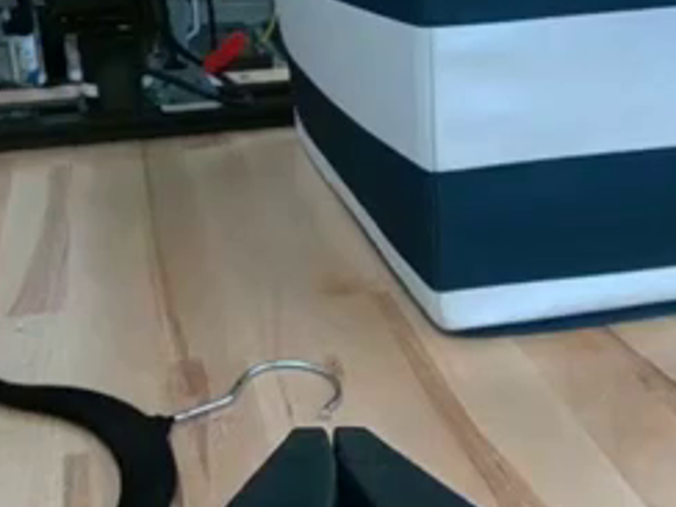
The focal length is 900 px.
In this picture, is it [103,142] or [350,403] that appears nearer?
[350,403]

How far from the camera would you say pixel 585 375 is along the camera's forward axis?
0.430 metres

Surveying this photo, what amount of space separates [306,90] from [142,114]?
0.202 metres

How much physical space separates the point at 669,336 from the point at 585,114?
0.404ft

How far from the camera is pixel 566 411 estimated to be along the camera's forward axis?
15.92 inches

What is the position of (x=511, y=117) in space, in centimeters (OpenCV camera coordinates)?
(7.6, -6.0, 41.9)

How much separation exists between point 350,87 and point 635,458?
229mm

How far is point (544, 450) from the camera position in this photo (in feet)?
1.244

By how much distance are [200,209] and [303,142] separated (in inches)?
4.60

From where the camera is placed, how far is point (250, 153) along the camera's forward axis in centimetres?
69.4

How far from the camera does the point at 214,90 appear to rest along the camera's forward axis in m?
0.763

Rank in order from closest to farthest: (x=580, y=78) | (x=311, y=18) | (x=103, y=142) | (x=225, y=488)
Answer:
(x=225, y=488) < (x=580, y=78) < (x=311, y=18) < (x=103, y=142)

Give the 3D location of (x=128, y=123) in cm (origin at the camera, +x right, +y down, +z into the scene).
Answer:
(-16.9, -10.3, 72.2)

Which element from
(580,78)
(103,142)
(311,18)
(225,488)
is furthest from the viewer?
(103,142)

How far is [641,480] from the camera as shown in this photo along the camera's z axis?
362mm

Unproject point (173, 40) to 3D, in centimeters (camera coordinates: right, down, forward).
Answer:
(-13.5, -17.2, 74.0)

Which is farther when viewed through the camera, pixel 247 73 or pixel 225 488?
pixel 247 73

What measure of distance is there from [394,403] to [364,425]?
21mm

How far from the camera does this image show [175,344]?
1.465 ft

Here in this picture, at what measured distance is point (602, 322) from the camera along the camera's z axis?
1.555 ft

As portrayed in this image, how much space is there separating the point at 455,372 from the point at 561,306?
0.257ft

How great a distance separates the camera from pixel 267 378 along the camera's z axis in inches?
16.64

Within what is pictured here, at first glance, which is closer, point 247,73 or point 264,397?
point 264,397
